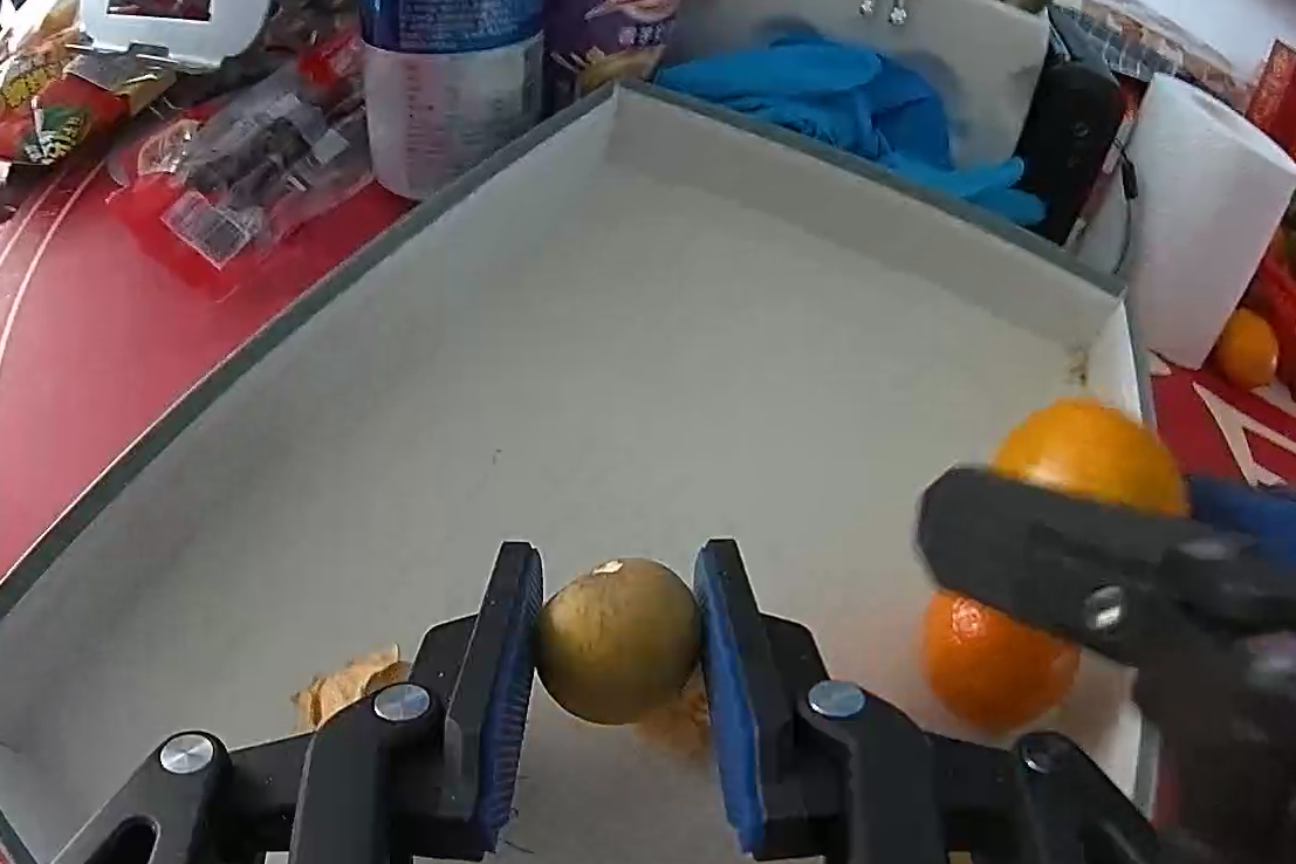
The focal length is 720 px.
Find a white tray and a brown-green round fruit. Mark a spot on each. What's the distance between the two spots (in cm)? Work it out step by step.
White tray: pixel (667, 328), depth ≈ 20.7 cm
Brown-green round fruit: pixel (616, 645), depth ≈ 9.5 cm
Difference across the image ≈ 5.5 cm
Depth difference = 20.7 - 9.5 = 11.2 cm
Total distance = sqrt(difference across the image^2 + depth difference^2) = sqrt(5.5^2 + 11.2^2) = 12.5 cm
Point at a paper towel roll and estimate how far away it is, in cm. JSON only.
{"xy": [1214, 179], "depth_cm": 18.7}
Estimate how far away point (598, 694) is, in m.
0.10
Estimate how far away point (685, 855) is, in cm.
11.0
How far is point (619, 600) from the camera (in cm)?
10.0
